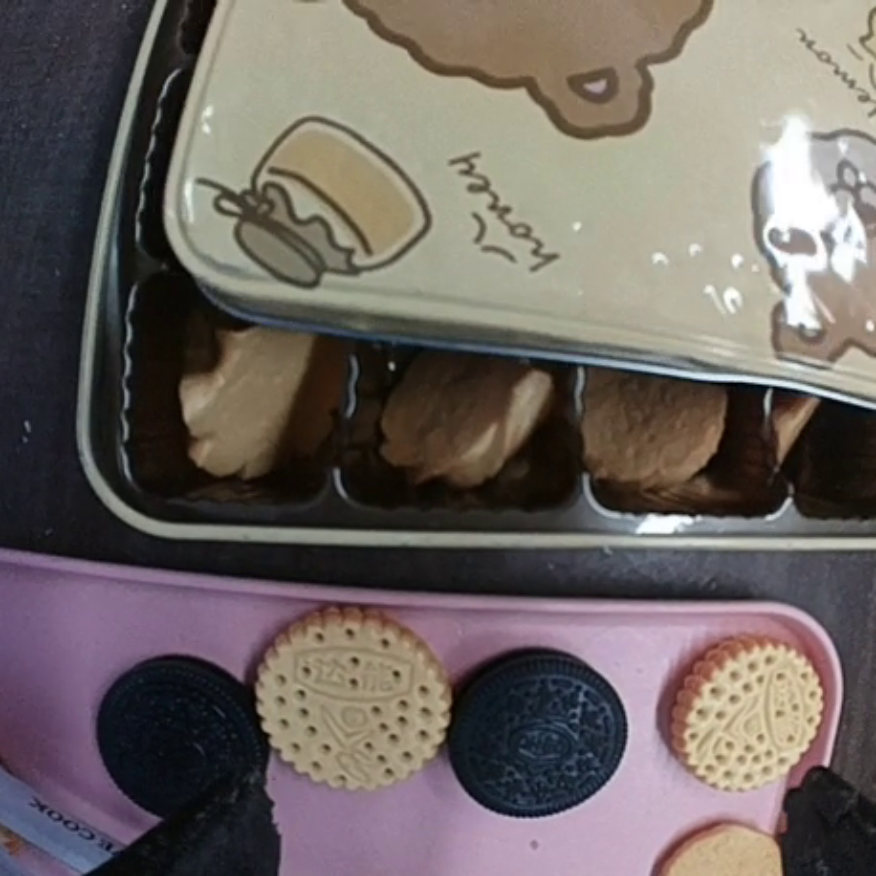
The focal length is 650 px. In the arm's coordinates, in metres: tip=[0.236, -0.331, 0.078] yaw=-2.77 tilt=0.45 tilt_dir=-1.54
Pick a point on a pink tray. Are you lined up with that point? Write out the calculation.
Pink tray: pixel (48, 632)
Spot straight below the gripper: (491, 697)
Gap right in the image ~ -0.120 m
Gap up in the image ~ 0.011 m
Image right, in the arm's axes = (cos(yaw), sin(yaw)) = (cos(-2.77), sin(-2.77)) = (-0.932, -0.363)
Image up, in the arm's axes = (-sin(yaw), cos(yaw)) = (0.363, -0.932)
Move = gap right * image right + gap up * image up = -0.120 * (-0.932, -0.363) + 0.011 * (0.363, -0.932) = (0.116, 0.033) m
Goal = tip + move = (0.236, -0.331) + (0.116, 0.033) = (0.352, -0.298) m
Length of the move = sqrt(0.116**2 + 0.033**2) = 0.121 m
Lined up (within 0.02 m)? 0.121 >= 0.02, so no
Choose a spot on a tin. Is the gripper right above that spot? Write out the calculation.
Tin: pixel (106, 412)
Spot straight below the gripper: (491, 697)
Gap right in the image ~ -0.074 m
Gap up in the image ~ 0.064 m
Image right, in the arm's axes = (cos(yaw), sin(yaw)) = (cos(-2.77), sin(-2.77)) = (-0.932, -0.363)
Image up, in the arm's axes = (-sin(yaw), cos(yaw)) = (0.363, -0.932)
Move = gap right * image right + gap up * image up = -0.074 * (-0.932, -0.363) + 0.064 * (0.363, -0.932) = (0.092, -0.033) m
Goal = tip + move = (0.236, -0.331) + (0.092, -0.033) = (0.328, -0.364) m
Length of the move = sqrt(0.092**2 + (-0.033)**2) = 0.098 m
Lined up (within 0.02 m)? 0.098 >= 0.02, so no
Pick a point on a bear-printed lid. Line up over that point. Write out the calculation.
Bear-printed lid: pixel (660, 211)
Spot straight below the gripper: (491, 697)
Gap right in the image ~ 0.024 m
Gap up in the image ~ 0.100 m
Image right, in the arm's axes = (cos(yaw), sin(yaw)) = (cos(-2.77), sin(-2.77)) = (-0.932, -0.363)
Image up, in the arm's axes = (-sin(yaw), cos(yaw)) = (0.363, -0.932)
Move = gap right * image right + gap up * image up = 0.024 * (-0.932, -0.363) + 0.100 * (0.363, -0.932) = (0.014, -0.102) m
Goal = tip + move = (0.236, -0.331) + (0.014, -0.102) = (0.250, -0.433) m
Length of the move = sqrt(0.014**2 + (-0.102)**2) = 0.103 m
Lined up before moving (within 0.02 m)? 0.103 >= 0.02, so no
